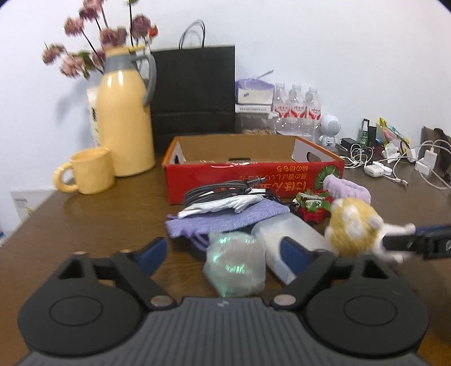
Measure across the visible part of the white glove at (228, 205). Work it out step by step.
True size ≈ 11.6 cm
Edge pixels: (177, 215), (265, 199)
Size in pixels = √((265 - 177)² + (215 - 199)²) = 89 px
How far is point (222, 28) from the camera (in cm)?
55.2
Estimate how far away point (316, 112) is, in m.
0.657
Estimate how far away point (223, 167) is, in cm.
33.2
